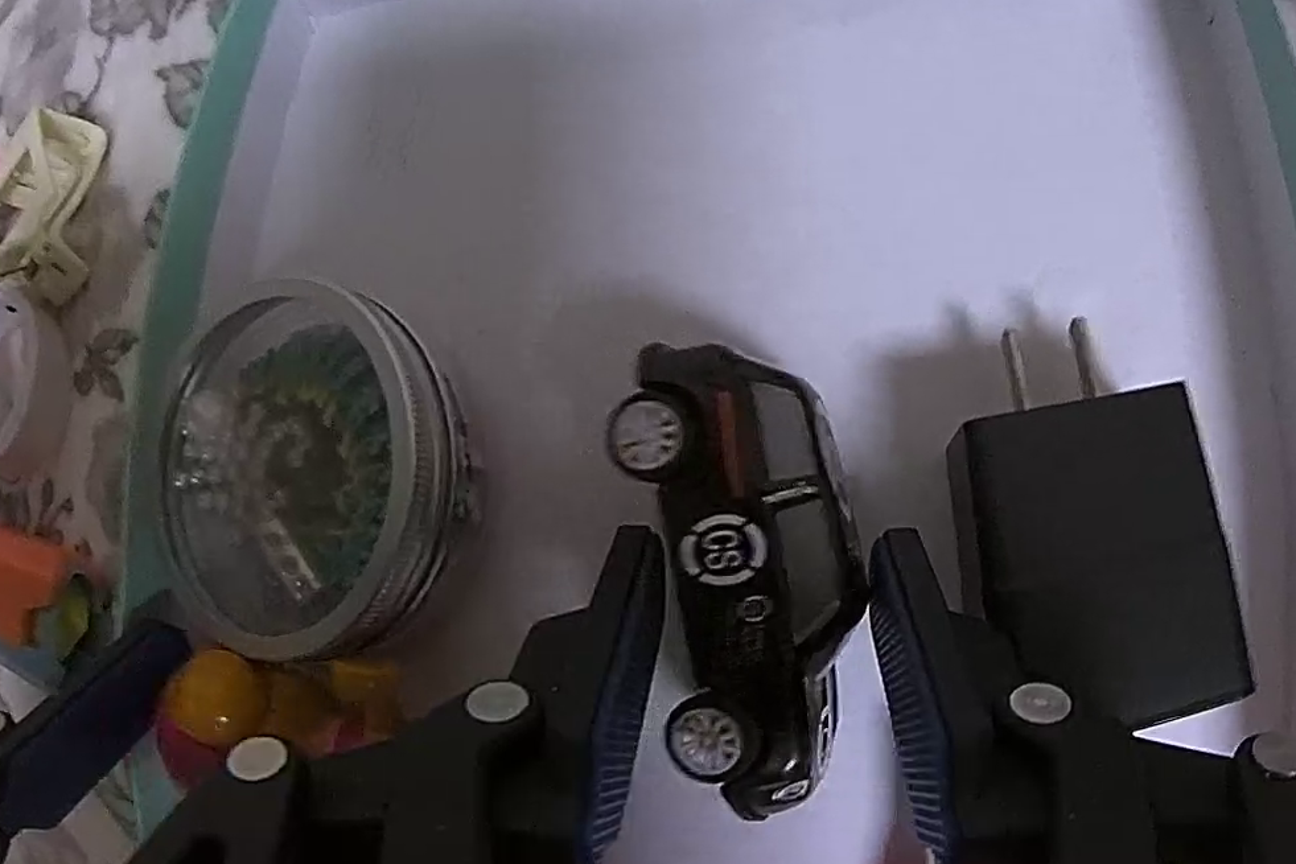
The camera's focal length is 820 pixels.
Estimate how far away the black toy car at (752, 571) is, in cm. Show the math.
True size ≈ 2.6 cm
Endpoints: (675, 587), (859, 551)
Size in pixels = √((859 - 675)² + (587 - 551)²) = 187 px
Depth = focal length × true size / size in pixels = 820 × 2.6 / 187 = 11.4 cm
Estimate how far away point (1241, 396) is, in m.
0.135
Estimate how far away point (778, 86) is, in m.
0.162
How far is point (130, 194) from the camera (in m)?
0.186
